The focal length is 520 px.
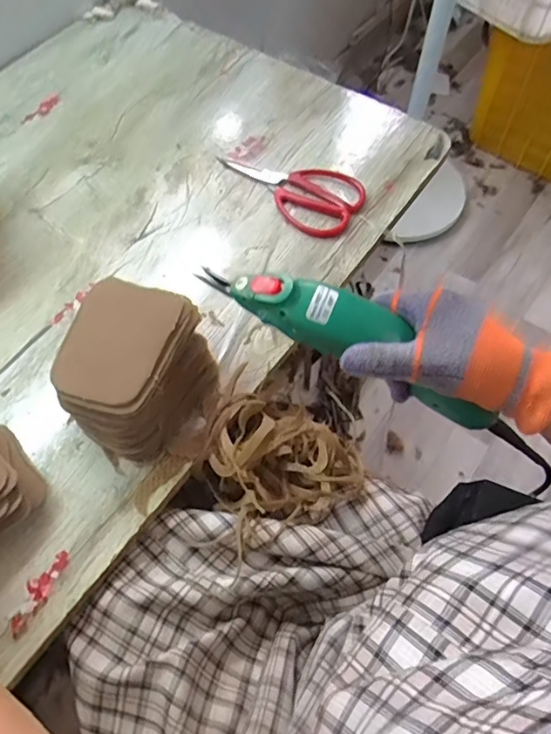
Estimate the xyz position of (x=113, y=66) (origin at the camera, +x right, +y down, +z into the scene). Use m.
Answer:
(-0.239, -0.444, 0.773)

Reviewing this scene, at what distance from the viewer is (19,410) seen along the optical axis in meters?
0.50

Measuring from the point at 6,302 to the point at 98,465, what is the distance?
0.23 meters

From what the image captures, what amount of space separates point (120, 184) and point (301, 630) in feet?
1.81

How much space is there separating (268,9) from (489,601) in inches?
68.14

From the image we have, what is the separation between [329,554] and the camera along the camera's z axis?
0.45 metres

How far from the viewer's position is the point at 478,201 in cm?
141.3

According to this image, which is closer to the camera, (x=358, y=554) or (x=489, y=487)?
(x=358, y=554)

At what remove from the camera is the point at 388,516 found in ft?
1.63

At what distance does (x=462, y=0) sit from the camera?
44.63 inches

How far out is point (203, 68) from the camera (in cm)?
77.9

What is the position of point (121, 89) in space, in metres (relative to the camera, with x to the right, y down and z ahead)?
(-0.220, -0.397, 0.747)

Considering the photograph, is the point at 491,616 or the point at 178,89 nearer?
the point at 491,616

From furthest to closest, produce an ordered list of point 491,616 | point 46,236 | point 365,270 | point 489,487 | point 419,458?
point 365,270
point 419,458
point 46,236
point 489,487
point 491,616

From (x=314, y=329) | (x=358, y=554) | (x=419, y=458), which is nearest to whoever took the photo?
(x=314, y=329)

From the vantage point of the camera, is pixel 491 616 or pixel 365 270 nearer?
pixel 491 616

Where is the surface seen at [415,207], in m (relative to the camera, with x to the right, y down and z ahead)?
(0.362, -0.411, 1.350)

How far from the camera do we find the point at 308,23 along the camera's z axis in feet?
5.16

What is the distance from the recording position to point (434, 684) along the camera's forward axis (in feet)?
0.68

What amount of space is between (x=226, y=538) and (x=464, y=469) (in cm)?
69.6

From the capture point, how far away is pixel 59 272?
0.59m

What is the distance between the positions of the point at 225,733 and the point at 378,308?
33.2cm

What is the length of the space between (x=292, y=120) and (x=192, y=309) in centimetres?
39.4
